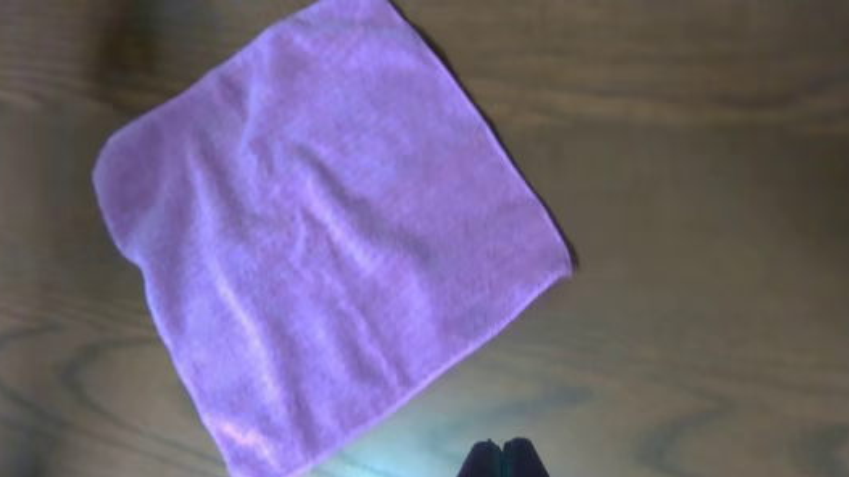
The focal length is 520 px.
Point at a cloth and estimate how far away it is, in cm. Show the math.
Pixel: (329, 223)
Edge pixels: (161, 336), (481, 116)
Size in pixels = sqrt((481 - 161)**2 + (336 - 116)**2) = 388 px
Actual size ~ 29.2 cm
Depth = focal length * actual size / size in pixels = 520 * 29.2 / 388 = 39.1 cm
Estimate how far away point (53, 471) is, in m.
0.398
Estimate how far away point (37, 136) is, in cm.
44.2
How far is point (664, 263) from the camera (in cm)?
33.6
